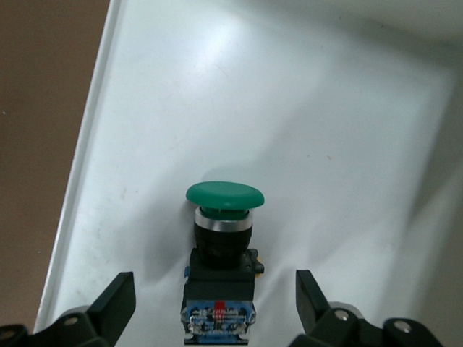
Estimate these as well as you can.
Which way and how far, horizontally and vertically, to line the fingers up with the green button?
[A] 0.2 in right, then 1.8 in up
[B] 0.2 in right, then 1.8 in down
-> A
